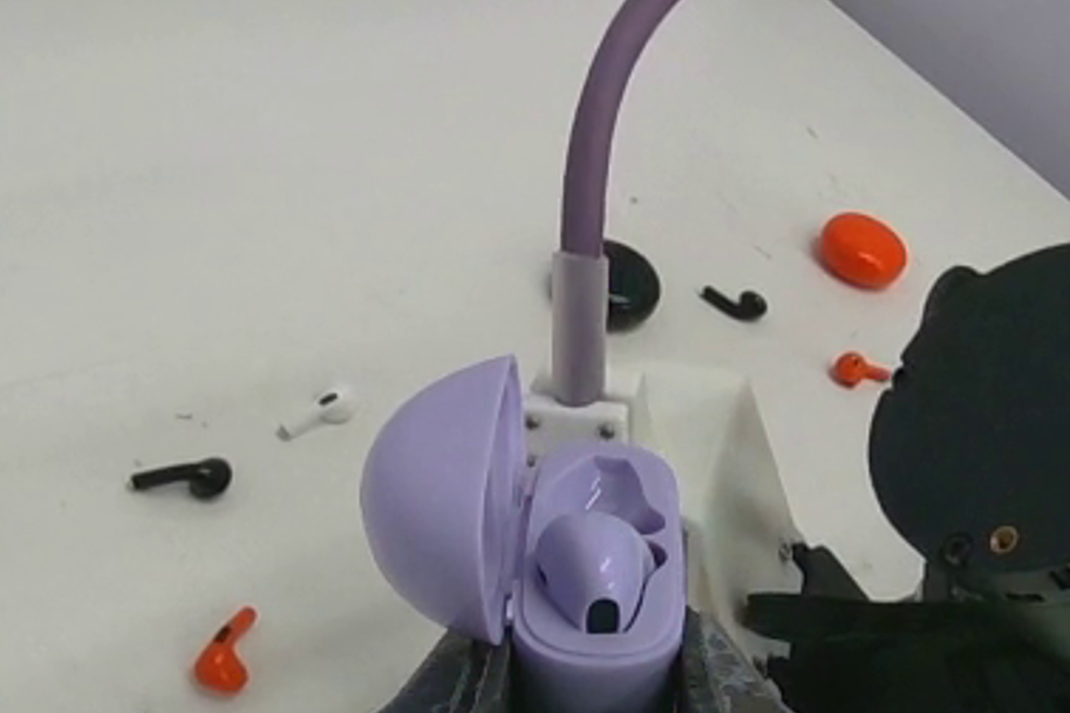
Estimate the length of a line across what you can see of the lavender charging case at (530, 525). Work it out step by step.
True size ≈ 4.7 cm
Edges: (417, 393), (670, 690)
Apparent size = √((670 − 417)² + (690 − 393)²) = 390 px
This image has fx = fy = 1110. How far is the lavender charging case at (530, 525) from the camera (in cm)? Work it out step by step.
Depth = focal length × true size / apparent size = 1110 × 4.7 / 390 = 13.4 cm
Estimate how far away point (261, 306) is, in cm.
45.3
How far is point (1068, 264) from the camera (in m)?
0.168
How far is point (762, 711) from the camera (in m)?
0.105
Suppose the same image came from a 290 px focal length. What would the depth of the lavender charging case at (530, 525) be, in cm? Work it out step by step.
Depth = focal length × true size / apparent size = 290 × 4.7 / 390 = 3.5 cm
